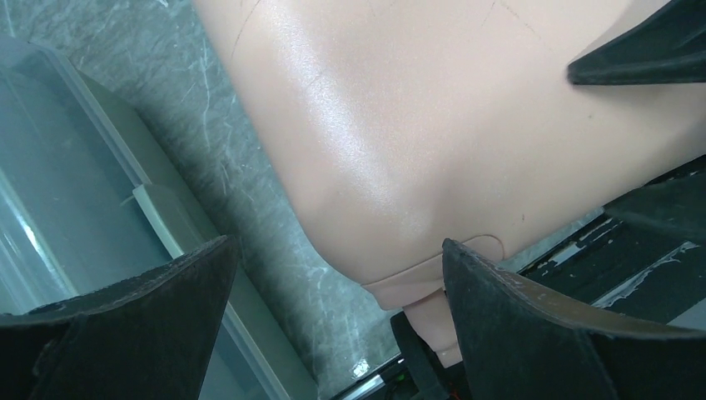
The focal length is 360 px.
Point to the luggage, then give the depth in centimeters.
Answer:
(400,125), 16.8 centimeters

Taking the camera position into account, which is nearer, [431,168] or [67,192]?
[431,168]

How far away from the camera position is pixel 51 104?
290 millimetres

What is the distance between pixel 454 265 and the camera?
13.1cm

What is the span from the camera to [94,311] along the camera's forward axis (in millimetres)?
72

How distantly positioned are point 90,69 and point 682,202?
0.565m

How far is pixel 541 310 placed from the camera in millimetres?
77

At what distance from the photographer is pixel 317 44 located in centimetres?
17.4

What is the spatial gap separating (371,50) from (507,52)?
63 millimetres

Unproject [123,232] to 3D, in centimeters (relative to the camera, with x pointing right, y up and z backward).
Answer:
(-16.9, -2.2, -26.3)

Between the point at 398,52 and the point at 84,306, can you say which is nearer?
the point at 84,306

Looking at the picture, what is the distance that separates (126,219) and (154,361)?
0.225 m

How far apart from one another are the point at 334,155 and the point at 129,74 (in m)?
0.381

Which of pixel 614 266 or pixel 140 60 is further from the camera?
pixel 140 60

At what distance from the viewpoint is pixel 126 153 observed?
30.0cm

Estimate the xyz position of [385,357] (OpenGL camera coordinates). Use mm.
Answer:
(36, -166, -384)

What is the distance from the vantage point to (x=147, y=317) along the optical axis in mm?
86

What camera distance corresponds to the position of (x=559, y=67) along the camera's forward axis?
16.3 centimetres
